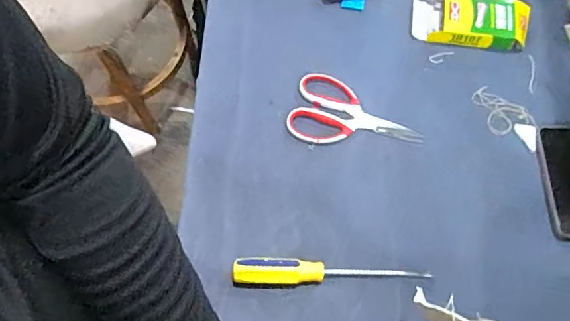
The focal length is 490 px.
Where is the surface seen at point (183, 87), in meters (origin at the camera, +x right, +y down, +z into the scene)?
(-0.324, -0.235, 1.603)

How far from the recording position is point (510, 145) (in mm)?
683

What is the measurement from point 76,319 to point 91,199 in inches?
3.44

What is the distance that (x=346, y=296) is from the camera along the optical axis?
624 millimetres

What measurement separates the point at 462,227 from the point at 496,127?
16.1cm

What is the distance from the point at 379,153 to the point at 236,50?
294mm

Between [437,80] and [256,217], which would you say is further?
[437,80]

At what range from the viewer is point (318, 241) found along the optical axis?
0.64 meters

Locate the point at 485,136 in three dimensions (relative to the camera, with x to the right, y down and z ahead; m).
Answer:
(0.289, -0.035, 0.690)

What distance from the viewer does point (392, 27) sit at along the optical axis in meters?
0.76

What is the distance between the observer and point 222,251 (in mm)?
626

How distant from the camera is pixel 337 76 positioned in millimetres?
724

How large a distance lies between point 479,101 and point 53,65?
578 millimetres

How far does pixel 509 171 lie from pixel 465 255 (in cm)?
13.7

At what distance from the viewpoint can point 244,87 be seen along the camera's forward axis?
74.5 centimetres

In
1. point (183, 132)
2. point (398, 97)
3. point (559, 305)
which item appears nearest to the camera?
point (559, 305)

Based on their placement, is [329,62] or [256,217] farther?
[329,62]

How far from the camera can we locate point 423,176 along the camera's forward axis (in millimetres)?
673

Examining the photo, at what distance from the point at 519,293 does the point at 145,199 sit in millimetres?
481

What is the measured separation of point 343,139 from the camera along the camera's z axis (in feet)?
2.27

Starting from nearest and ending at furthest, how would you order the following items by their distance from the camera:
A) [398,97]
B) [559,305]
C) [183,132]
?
[559,305] < [398,97] < [183,132]

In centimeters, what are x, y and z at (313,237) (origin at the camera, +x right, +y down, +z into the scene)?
(3.8, 10.0, 64.5)
